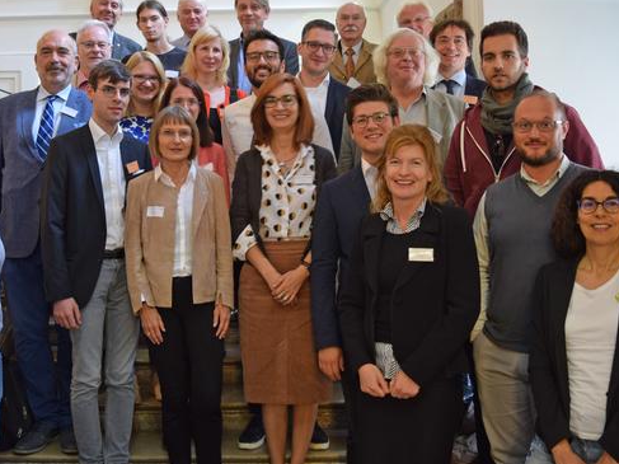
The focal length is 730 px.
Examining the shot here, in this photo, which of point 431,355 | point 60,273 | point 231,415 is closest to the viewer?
point 431,355

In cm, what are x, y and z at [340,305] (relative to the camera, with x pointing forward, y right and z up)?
(249, 10, -25)

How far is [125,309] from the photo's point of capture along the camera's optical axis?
2810 millimetres

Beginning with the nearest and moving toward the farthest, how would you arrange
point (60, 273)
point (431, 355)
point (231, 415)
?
point (431, 355), point (60, 273), point (231, 415)

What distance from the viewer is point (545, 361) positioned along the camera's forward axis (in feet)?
7.42

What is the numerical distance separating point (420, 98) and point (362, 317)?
46.1 inches

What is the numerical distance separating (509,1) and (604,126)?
0.93 m

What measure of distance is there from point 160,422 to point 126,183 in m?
1.17

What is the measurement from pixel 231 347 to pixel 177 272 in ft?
3.68

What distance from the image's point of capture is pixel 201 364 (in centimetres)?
271

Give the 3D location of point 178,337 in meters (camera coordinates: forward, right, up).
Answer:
(2.73, -0.49, -0.40)

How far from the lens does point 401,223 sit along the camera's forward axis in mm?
2382

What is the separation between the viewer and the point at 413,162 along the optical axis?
2.35 meters

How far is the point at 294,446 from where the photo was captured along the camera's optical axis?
2.79 m

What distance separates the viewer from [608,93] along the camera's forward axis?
4.49 metres

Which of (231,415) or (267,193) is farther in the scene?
(231,415)

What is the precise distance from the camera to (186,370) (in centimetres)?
274

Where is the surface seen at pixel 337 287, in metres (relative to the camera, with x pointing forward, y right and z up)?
(2.68, 0.10, -0.20)

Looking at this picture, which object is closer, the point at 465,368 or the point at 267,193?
the point at 465,368

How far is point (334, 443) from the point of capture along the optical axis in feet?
10.5

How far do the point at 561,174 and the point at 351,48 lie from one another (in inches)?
80.6

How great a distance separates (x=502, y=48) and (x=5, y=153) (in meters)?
2.09
